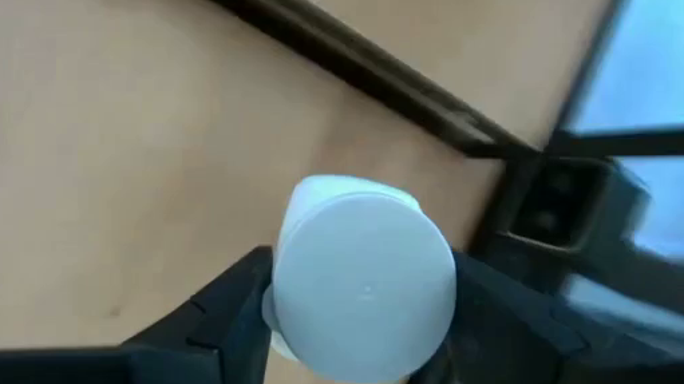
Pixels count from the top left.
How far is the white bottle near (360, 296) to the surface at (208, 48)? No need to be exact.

about 14 cm

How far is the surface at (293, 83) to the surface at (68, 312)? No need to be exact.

about 14 cm

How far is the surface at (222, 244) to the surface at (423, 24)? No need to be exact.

about 12 cm

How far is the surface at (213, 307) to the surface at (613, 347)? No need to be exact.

about 6 cm

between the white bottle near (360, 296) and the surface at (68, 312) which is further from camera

the surface at (68, 312)

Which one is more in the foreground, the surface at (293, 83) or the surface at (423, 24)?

the surface at (423, 24)

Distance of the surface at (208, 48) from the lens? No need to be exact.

about 18 cm

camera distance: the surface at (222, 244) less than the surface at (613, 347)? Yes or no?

no

